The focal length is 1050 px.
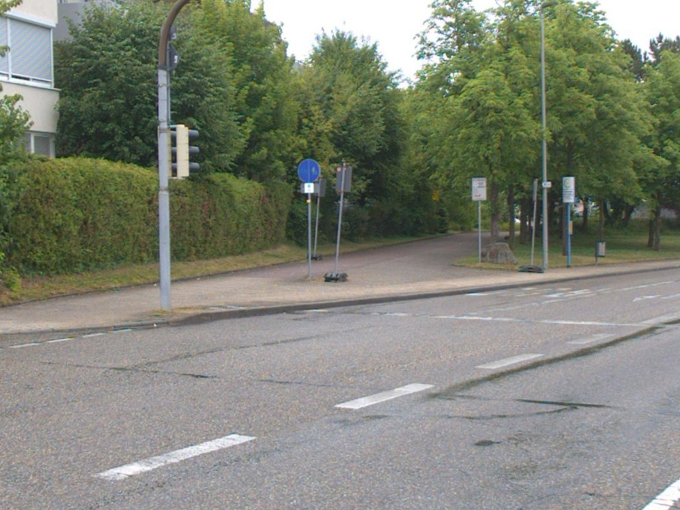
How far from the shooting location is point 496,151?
3568cm

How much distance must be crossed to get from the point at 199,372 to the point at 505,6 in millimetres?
29037

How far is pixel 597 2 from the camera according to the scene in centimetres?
6481

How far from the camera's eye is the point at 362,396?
952 cm

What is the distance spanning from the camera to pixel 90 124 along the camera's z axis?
27.8 m

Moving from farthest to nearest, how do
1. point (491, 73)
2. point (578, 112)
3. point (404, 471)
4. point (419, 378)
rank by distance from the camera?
point (578, 112) > point (491, 73) > point (419, 378) > point (404, 471)

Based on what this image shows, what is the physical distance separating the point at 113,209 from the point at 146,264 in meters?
2.71

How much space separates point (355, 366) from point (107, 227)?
13239 millimetres

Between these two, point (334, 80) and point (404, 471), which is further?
point (334, 80)

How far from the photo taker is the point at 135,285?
76.1ft

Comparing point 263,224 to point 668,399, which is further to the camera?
point 263,224

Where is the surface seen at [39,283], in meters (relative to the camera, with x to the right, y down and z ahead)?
(-5.80, 0.52, 20.22)

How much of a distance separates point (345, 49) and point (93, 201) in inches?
1125

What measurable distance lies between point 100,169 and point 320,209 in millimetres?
23258

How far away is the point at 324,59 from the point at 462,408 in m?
40.3

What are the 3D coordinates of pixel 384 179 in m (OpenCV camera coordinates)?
(2.22, -3.63, 52.95)

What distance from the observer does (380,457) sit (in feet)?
23.7

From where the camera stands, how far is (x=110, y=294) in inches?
818

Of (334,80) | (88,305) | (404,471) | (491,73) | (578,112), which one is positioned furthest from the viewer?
(334,80)

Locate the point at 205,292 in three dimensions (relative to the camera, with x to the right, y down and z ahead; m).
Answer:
(-2.83, 0.74, 22.16)

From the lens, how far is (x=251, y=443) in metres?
7.52

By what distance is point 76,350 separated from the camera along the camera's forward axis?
13010mm

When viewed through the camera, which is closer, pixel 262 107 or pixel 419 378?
pixel 419 378
